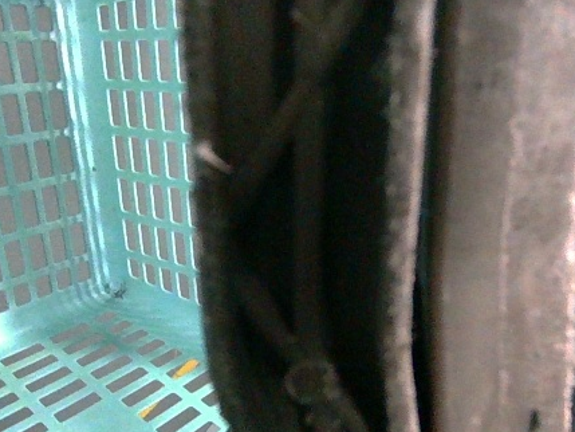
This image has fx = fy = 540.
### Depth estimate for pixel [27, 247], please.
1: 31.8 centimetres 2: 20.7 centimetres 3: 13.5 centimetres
1

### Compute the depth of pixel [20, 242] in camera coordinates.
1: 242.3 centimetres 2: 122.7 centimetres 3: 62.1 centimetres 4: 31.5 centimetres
4

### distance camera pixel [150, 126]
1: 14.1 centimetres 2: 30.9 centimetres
2

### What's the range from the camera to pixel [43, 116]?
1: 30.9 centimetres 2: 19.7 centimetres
1

